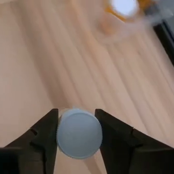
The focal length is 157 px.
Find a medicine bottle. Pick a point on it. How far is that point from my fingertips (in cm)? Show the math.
Where the fingertips would meet: pixel (79, 114), depth ≈ 10.9 cm
Medicine bottle: pixel (78, 133), depth ≈ 8.5 cm
Forward = object depth − fingertip depth = 8.5 − 10.9 = -2.4 cm
Right of the fingertips ≈ -0.3 cm
Down from the fingertips ≈ 0.6 cm
Distance = √(forward² + right² + down²) = √((-2.4)² + (-0.3)² + 0.6²) = 2.5 cm
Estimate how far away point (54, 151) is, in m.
0.088
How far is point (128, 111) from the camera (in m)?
0.295
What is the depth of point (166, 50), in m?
0.340
